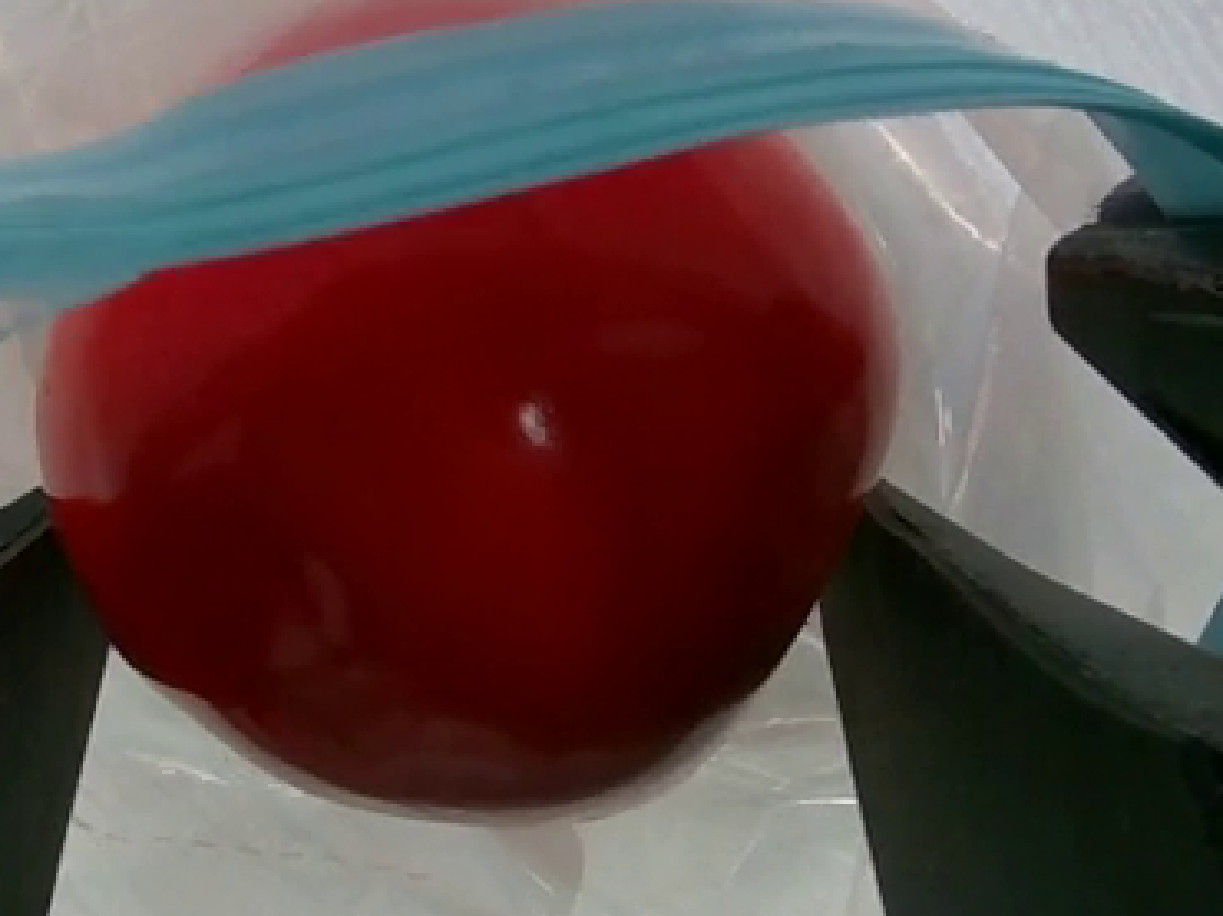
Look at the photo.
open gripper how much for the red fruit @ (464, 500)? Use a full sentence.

The red fruit @ (464, 500) is roughly 7.2 cm across.

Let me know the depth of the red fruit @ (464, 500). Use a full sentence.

The depth at the red fruit @ (464, 500) is 10.3 cm.

